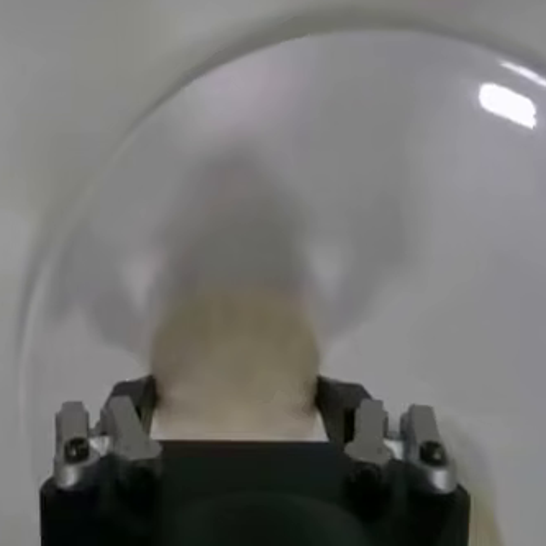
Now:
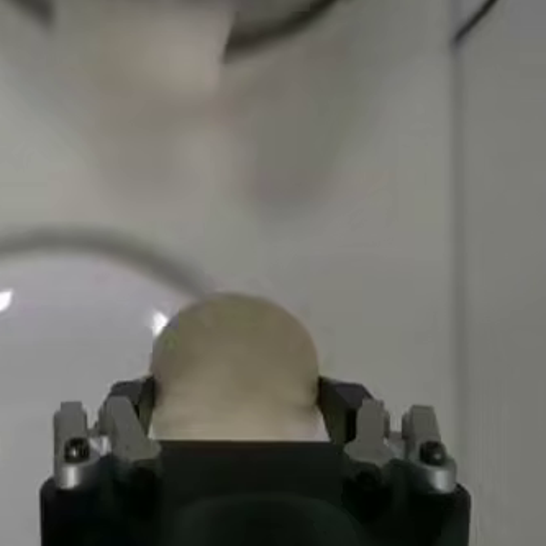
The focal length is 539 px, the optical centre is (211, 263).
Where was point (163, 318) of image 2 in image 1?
[536, 143]
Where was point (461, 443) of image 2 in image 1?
out of view
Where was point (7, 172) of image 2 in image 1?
out of view
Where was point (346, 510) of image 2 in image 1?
on the gripper
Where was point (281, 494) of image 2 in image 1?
on the gripper
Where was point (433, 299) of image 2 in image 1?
out of view
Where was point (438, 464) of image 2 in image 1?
on the gripper
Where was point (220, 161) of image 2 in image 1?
out of view
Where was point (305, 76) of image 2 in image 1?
out of view
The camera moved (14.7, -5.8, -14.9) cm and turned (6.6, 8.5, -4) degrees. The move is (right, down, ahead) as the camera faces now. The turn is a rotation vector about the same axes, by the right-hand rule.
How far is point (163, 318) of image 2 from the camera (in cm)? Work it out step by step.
Same point in image 1: (536, 143)
Lens distortion: small
Corrected for the turn = (536, 143) rotated by (-6.6, -8.5, 4) degrees = (436, 231)
Shift in x = 436 − 163 = 273 px
Pixels from centre = 436 − 211 = 225 px
Depth = (focal length × move right − pixels from centre × move ahead) ÷ shift = (539 × 14.7 − 225 × (-14.9)) ÷ 273 = (7923.3 − (-3352.5)) ÷ 273 = 11275.8 ÷ 273 = 41.3 cm
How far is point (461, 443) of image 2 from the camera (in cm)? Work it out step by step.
Same point in image 1: out of view, so can't triangulate
Estimated depth ≈ 46.9 cm
